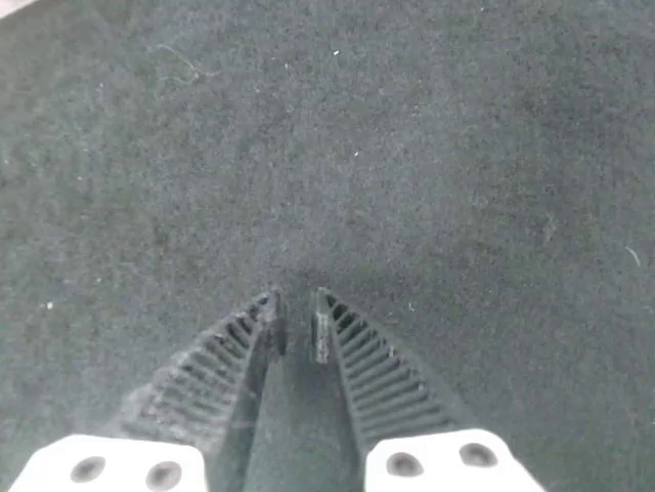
Query: How much more depth does the surface at (463,249) have than the surface at (352,381)?
Result: Roughly 0.055 m
Query: Depth reading at the surface at (297,81)?
Result: Roughly 0.159 m
Query: depth of the surface at (27,236)
Result: Roughly 0.147 m
Query: Estimate depth: the surface at (520,147).
Result: Roughly 0.162 m
Query: Seen from the camera, which is farther off, the surface at (384,417) or the surface at (81,69)?
Result: The surface at (81,69)
